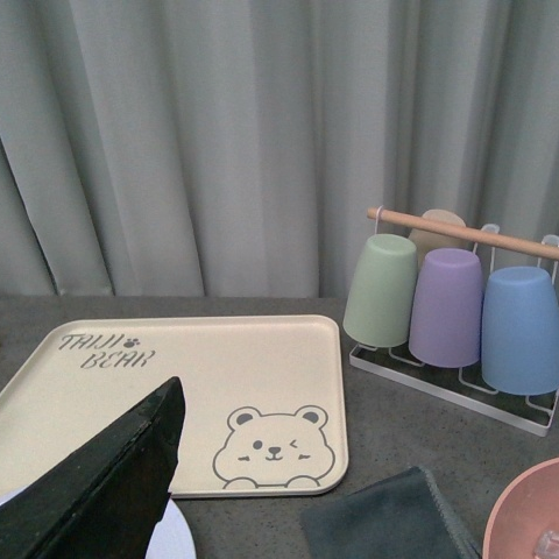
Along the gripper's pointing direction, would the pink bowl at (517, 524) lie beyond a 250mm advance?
no
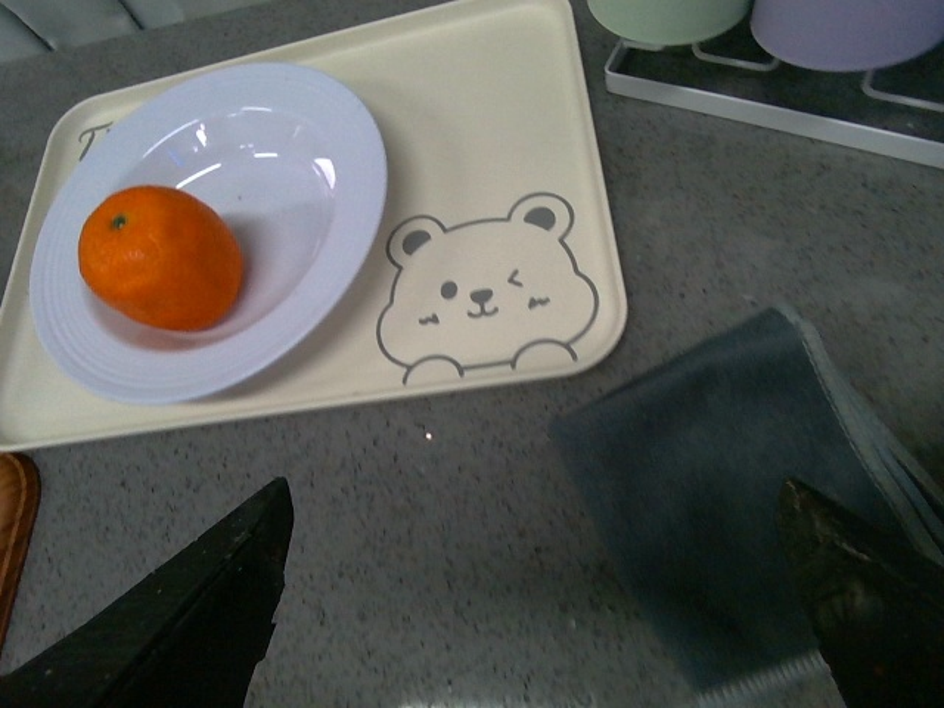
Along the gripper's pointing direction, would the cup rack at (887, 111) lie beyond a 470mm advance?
no
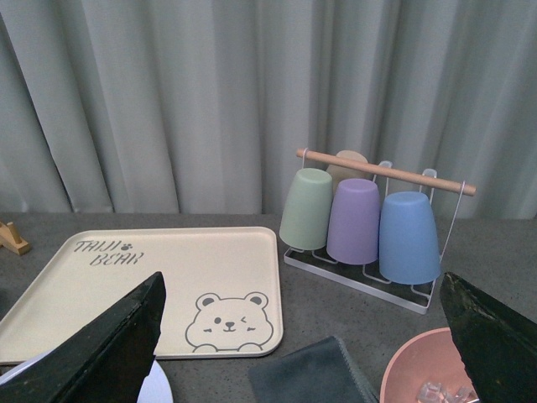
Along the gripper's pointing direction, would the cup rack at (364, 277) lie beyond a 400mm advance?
no
